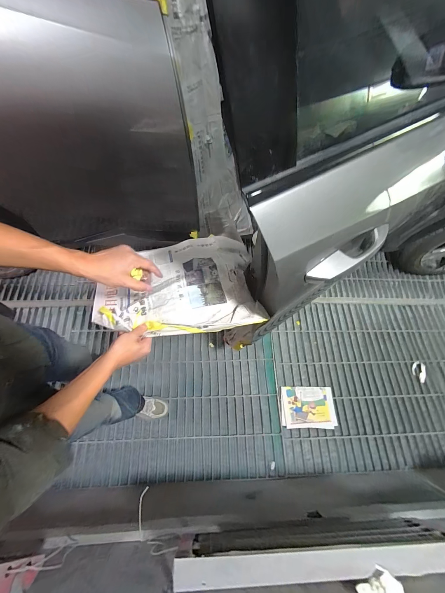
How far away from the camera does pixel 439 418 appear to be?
1291 millimetres

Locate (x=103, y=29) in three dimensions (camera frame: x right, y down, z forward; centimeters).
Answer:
(-27.4, -61.3, 56.0)

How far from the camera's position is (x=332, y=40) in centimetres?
128.8

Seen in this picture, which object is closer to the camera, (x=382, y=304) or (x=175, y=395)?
(x=175, y=395)

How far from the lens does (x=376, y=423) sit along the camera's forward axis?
1.270 metres

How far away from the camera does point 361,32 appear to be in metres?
1.190

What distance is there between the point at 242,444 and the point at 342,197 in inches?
46.99

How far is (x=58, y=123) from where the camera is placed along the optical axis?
759 millimetres

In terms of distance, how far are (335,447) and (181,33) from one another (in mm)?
1663

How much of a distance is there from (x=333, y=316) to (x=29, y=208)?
1605 millimetres

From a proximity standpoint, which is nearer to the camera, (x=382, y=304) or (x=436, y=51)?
(x=436, y=51)

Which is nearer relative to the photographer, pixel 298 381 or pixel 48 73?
pixel 48 73

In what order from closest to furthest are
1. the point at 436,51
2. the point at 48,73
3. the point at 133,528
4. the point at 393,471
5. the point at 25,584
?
the point at 25,584 < the point at 48,73 < the point at 133,528 < the point at 436,51 < the point at 393,471

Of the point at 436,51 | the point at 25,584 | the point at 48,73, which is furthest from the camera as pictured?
the point at 436,51

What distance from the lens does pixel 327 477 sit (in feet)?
3.705

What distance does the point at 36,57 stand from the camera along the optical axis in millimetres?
615

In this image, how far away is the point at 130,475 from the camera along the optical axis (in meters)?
1.118

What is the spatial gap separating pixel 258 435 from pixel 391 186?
47.13 inches

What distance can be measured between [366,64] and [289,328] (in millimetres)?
1518

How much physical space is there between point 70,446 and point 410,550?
4.287 ft

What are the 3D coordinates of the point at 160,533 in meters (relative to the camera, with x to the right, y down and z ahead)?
(-0.179, 0.679, 0.699)

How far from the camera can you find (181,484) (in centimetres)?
108.7

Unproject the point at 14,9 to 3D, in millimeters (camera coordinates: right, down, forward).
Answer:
(-455, -627, 533)
